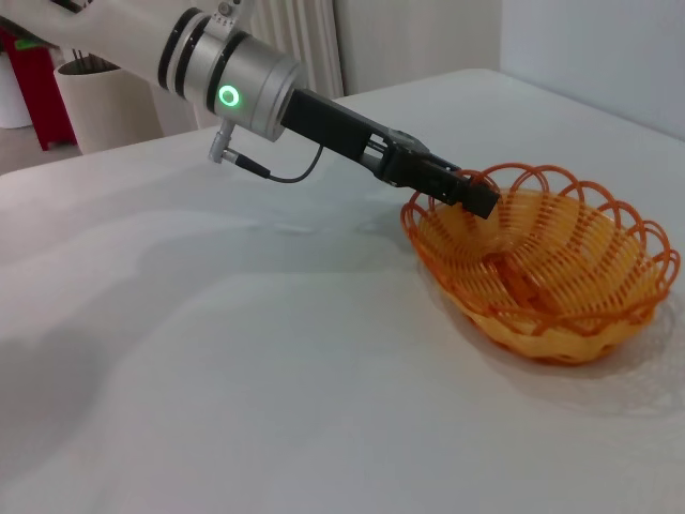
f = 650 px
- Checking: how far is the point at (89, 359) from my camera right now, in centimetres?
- 37.7 centimetres
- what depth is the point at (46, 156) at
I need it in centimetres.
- 235.8 centimetres
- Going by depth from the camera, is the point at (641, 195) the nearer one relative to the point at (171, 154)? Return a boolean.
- True
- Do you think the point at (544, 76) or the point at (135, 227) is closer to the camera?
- The point at (135, 227)
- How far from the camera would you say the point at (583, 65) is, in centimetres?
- 65.2 centimetres
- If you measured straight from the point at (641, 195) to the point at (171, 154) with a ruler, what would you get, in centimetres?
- 43.6 centimetres
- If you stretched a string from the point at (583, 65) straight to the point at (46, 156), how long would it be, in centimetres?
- 216.7 centimetres
